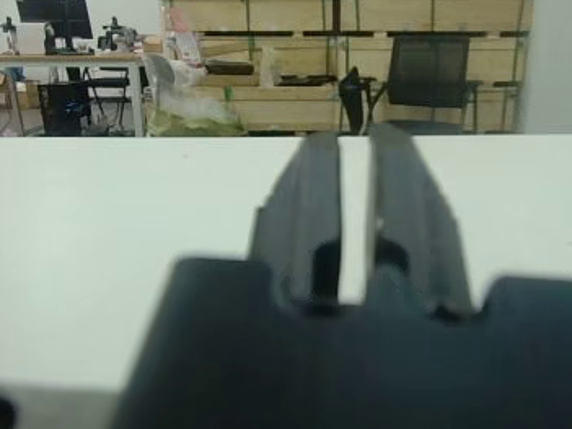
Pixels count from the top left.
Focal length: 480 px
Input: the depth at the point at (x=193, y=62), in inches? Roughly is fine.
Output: Around 99 inches
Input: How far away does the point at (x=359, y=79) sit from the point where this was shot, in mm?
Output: Around 2340 millimeters
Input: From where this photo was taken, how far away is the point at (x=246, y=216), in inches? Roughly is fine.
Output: Around 15 inches
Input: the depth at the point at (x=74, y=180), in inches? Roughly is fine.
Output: Around 19 inches
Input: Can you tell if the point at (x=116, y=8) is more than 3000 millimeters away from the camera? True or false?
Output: True
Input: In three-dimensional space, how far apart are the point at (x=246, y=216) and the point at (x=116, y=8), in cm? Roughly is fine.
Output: Around 398 centimeters
